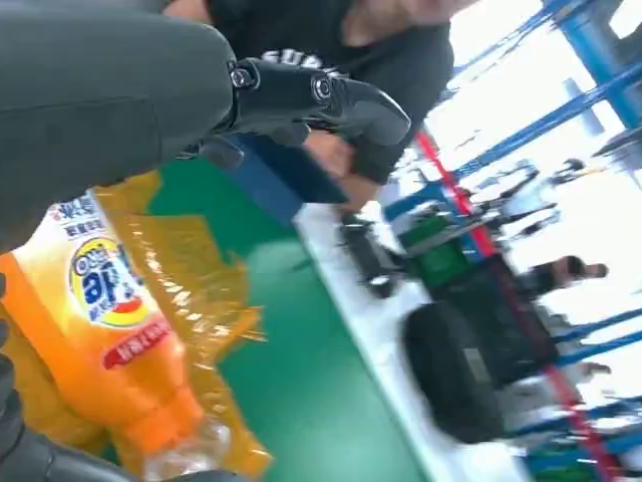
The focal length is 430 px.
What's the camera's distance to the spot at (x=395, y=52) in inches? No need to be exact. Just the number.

30

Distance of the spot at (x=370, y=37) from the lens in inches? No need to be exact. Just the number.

29

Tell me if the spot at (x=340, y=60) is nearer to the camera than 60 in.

Yes.

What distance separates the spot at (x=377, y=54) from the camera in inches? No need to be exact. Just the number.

30

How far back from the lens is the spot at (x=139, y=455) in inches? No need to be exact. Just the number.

11

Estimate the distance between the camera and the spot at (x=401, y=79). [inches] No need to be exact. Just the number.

30

